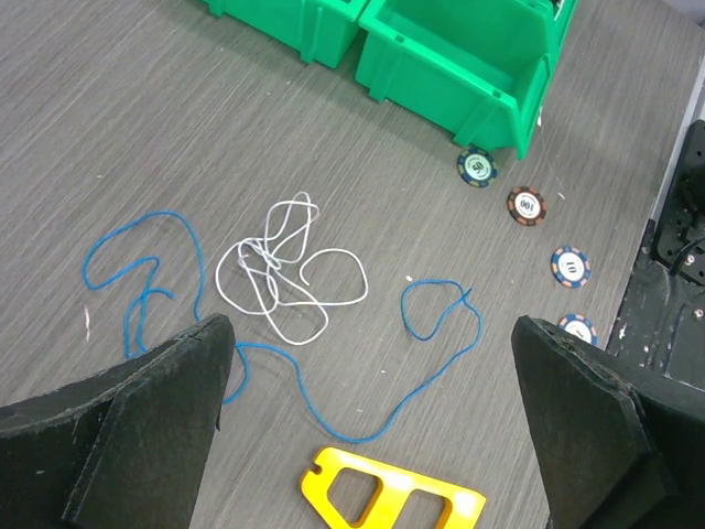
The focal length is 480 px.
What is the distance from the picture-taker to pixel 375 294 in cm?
39.1

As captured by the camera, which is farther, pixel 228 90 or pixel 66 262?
pixel 228 90

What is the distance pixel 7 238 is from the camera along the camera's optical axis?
13.88 inches

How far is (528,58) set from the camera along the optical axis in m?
0.458

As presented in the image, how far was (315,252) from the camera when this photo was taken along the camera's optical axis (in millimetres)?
392

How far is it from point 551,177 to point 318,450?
33.4cm

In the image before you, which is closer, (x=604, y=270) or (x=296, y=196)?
(x=296, y=196)

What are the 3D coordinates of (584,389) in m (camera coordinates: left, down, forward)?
(-0.048, 0.026, 0.095)

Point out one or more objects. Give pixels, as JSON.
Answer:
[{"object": "thin blue cable", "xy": [362, 439]}]

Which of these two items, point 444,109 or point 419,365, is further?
point 444,109

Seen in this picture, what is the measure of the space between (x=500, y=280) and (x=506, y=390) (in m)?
0.096

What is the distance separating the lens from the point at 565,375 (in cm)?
10.4

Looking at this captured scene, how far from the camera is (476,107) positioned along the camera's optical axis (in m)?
0.399

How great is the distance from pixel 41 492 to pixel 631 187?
0.544m

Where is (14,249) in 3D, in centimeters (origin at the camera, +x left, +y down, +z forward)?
(23.7, -1.0, 35.1)

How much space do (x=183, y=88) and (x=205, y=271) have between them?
0.533 feet

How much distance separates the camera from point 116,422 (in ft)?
0.274

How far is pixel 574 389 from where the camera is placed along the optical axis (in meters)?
0.100
